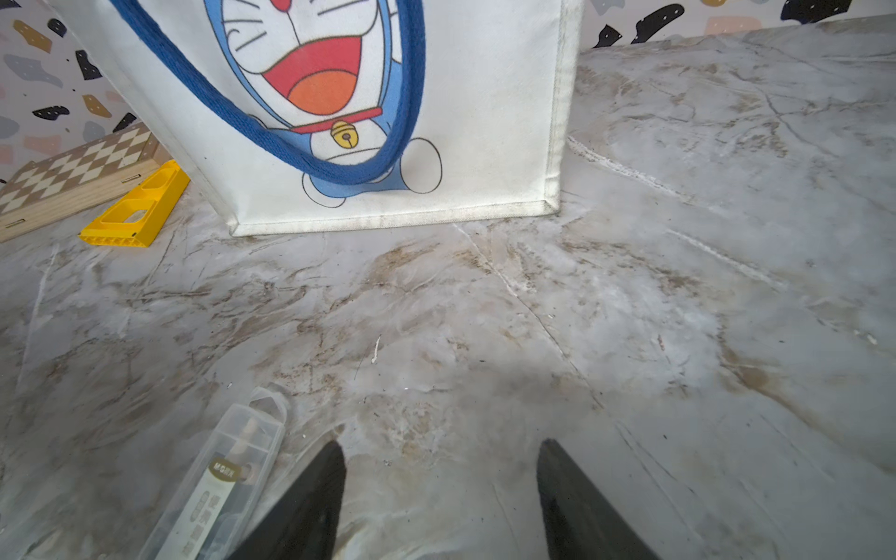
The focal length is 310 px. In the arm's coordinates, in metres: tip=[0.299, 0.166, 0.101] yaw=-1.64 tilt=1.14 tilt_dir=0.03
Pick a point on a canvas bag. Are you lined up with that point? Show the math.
Canvas bag: at (334, 113)
Where the gripper would land if it went straight down: (476, 492)
Offset right in the image ≈ -0.073 m
Offset up in the image ≈ 0.193 m
Image right, in the arm's axes = (cos(yaw), sin(yaw)) = (cos(-1.64), sin(-1.64)) = (-0.069, -0.998)
Image up, in the arm's axes = (-sin(yaw), cos(yaw)) = (0.998, -0.069)
Move = offset right × image right + offset up × image up = -0.073 × (-0.069, -0.998) + 0.193 × (0.998, -0.069) = (0.198, 0.060) m
Goal = tip + move = (0.299, 0.166) + (0.198, 0.060) = (0.497, 0.226) m
Distance to move = √(0.198² + 0.060²) = 0.207 m
Lined up (within 0.02 m)? 0.207 ≥ 0.02, so no
